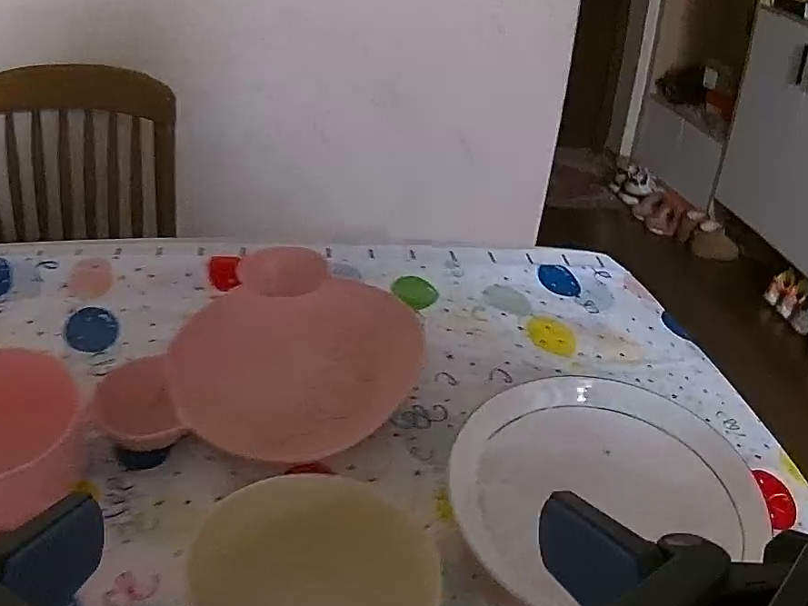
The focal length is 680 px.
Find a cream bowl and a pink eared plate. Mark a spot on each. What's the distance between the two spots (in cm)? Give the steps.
Cream bowl: pixel (313, 575), depth ≈ 31.2 cm
Pink eared plate: pixel (293, 356), depth ≈ 49.1 cm
Difference in the image plane ≈ 10.1 cm
Depth difference = 49.1 - 31.2 = 17.9 cm
Total distance = √(difference in the image plane² + depth difference²) = √(10.1² + 17.9²) = 20.6 cm
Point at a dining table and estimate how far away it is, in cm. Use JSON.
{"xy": [512, 312], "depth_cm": 55.5}
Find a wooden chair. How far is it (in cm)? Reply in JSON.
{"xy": [66, 152], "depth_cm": 116.4}
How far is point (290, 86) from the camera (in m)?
1.19
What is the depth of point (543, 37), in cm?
117.9
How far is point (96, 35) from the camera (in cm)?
107.7
